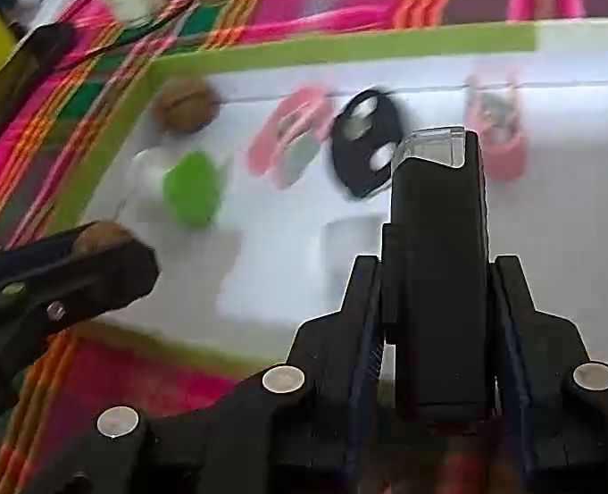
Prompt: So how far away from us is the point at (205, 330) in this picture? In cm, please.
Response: 21.9

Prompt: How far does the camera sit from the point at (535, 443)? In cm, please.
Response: 7.1

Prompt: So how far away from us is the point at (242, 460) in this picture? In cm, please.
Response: 7.2

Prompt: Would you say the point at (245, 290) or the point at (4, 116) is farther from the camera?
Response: point at (4, 116)

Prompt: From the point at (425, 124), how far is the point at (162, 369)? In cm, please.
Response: 15.2

